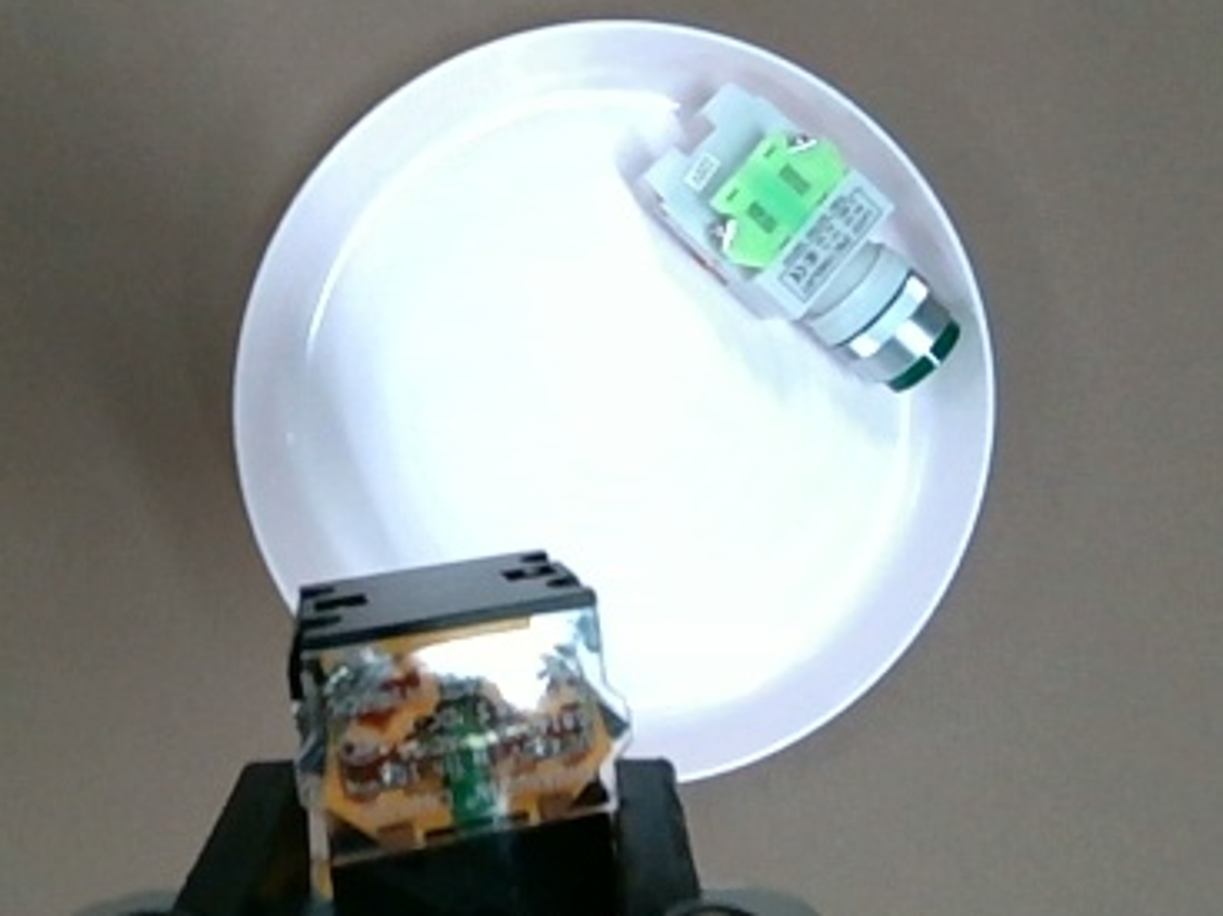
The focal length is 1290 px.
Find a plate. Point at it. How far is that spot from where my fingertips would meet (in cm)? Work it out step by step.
Where the fingertips would meet: pixel (455, 827), depth: about 16.4 cm
Plate: pixel (484, 361), depth: about 32.0 cm
Forward = object depth - fingertip depth = 32.0 - 16.4 = 15.6 cm
Right of the fingertips: about -0.3 cm
Down from the fingertips: about -5.9 cm
Distance = sqrt(forward^2 + right^2 + down^2) = sqrt(15.6^2 + (-0.3)^2 + (-5.9)^2) = 16.7 cm
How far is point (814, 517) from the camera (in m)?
0.331
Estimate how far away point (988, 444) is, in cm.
31.5
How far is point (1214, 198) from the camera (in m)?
0.344
